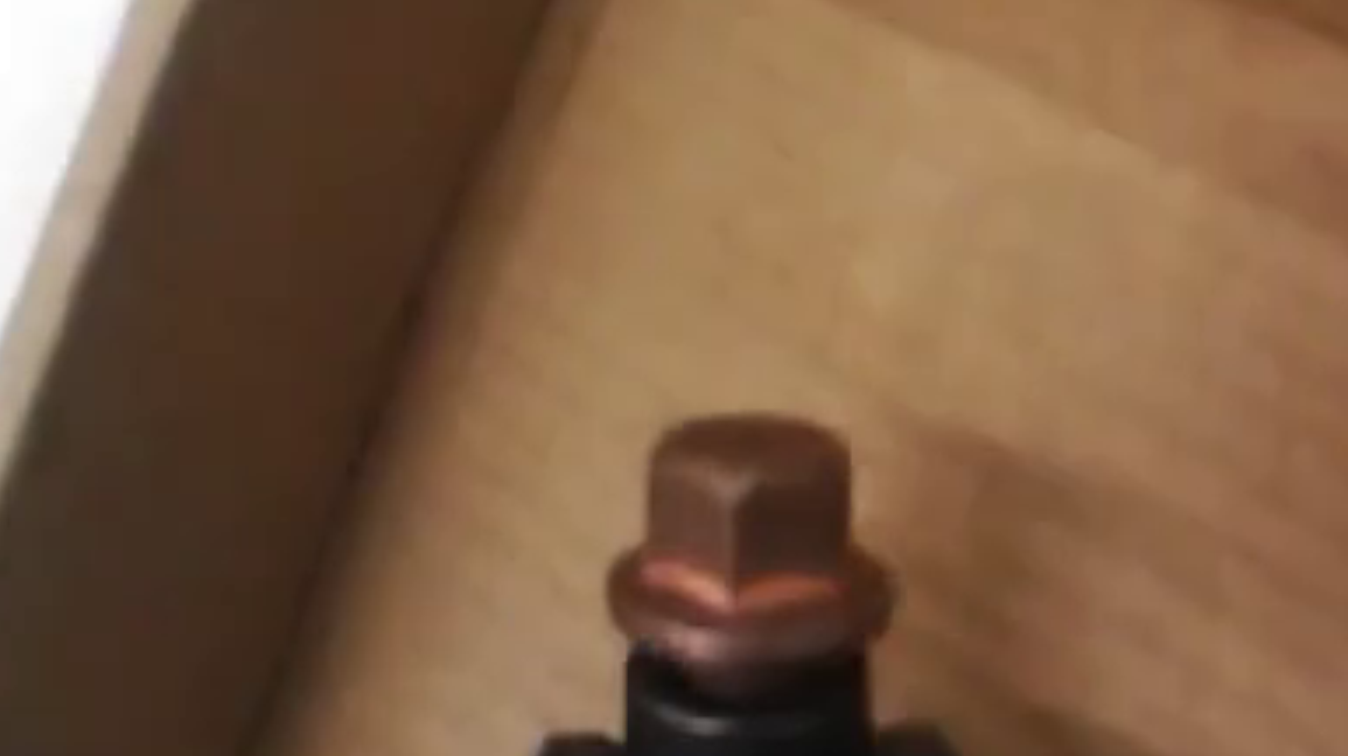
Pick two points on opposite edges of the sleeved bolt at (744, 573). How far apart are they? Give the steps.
Physical size ≈ 1.6 cm
Opposite edges: (702, 419), (775, 682)
Apparent size = sqrt((775 - 702)^2 + (682 - 419)^2) = 273 px
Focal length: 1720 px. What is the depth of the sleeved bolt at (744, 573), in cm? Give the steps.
Depth = focal length * physical size / apparent size = 1720 * 1.6 / 273 = 10.1 cm
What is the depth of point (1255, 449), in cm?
14.0
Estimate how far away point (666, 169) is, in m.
0.158
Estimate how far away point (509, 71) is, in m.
0.162
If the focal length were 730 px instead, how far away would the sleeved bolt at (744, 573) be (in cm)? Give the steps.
Depth = focal length * physical size / apparent size = 730 * 1.6 / 273 = 4.3 cm
